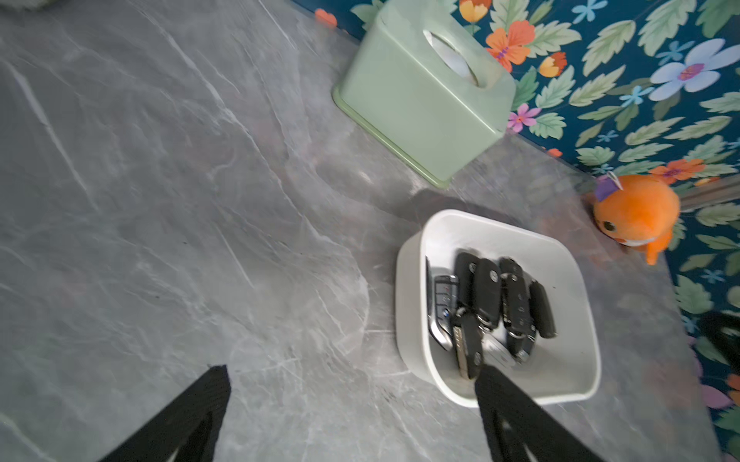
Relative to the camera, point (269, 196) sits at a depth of 10.1 in.
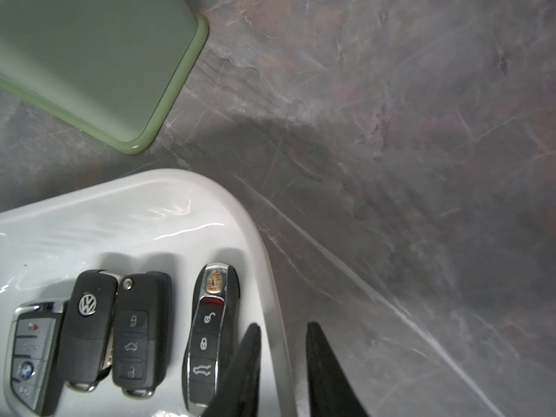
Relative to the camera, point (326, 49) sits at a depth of 7.0 in.
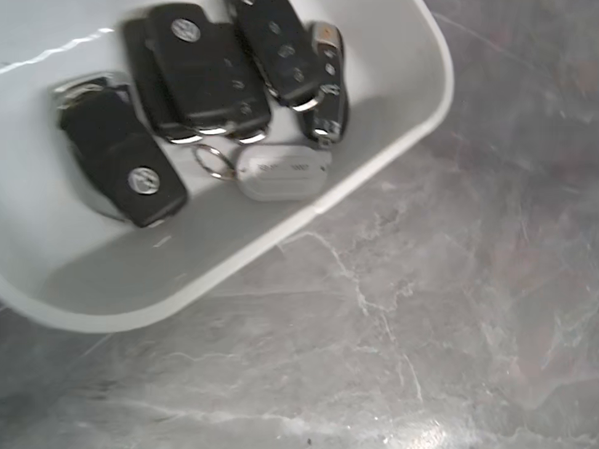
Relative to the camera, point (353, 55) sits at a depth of 11.3 in.
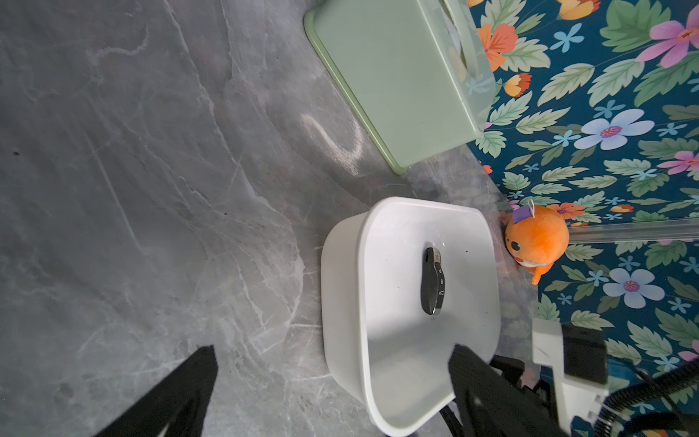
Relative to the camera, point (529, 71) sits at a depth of 14.1 in.
